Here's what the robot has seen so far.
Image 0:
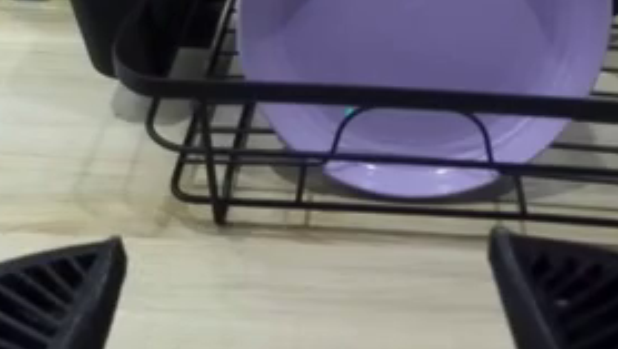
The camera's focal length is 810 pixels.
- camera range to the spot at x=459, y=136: 41.8 cm
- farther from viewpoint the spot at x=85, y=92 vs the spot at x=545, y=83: the spot at x=85, y=92
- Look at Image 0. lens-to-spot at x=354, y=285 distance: 38.6 cm
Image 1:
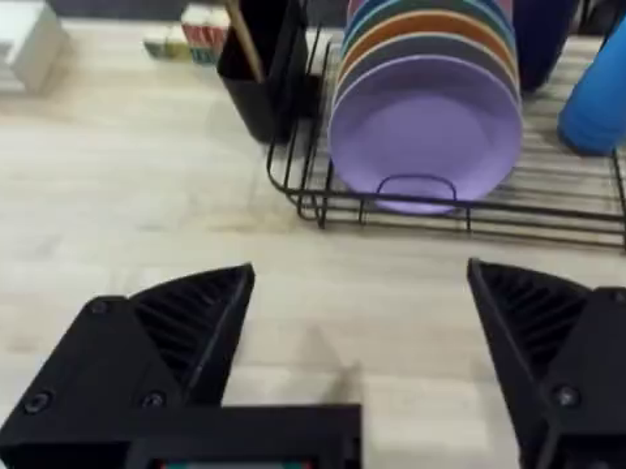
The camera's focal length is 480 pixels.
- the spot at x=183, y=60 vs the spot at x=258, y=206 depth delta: 11.2 cm
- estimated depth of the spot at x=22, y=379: 45.9 cm
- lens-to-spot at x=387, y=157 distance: 46.4 cm
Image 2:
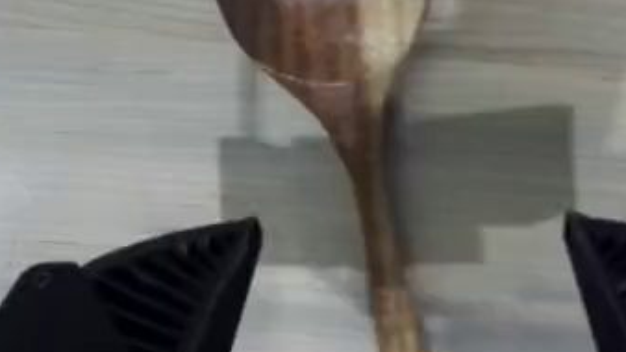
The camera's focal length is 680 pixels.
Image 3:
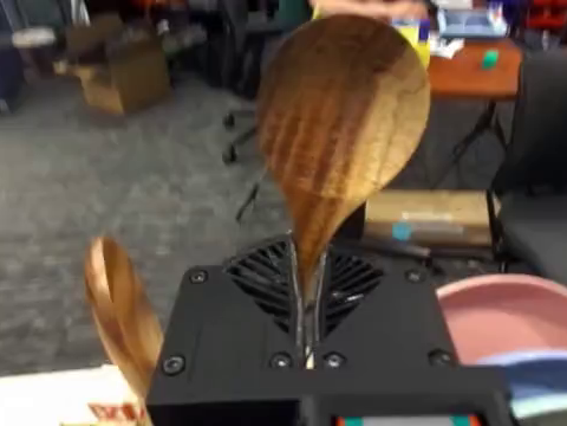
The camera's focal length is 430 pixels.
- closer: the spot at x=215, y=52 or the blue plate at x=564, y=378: the blue plate at x=564, y=378
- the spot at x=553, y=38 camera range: 328.0 cm
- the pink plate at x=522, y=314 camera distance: 32.3 cm
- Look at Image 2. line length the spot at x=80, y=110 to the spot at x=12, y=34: 3.5 cm
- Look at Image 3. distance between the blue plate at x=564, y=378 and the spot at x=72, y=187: 238.7 cm
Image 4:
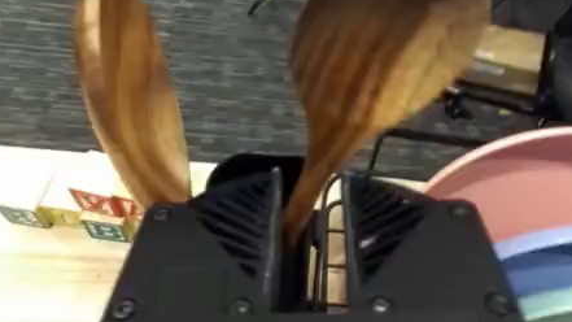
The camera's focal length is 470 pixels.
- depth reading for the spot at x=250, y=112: 164.0 cm
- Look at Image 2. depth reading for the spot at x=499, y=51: 22.9 cm
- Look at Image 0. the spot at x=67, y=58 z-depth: 53.8 cm
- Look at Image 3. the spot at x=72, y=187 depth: 227.4 cm
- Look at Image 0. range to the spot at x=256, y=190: 43.8 cm
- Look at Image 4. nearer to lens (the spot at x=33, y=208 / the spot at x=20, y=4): the spot at x=33, y=208
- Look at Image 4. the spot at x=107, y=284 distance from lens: 34.5 cm
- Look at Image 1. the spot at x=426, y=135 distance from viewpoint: 44.2 cm
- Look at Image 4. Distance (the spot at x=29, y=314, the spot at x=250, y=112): 133.9 cm
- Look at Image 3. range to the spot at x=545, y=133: 115.9 cm
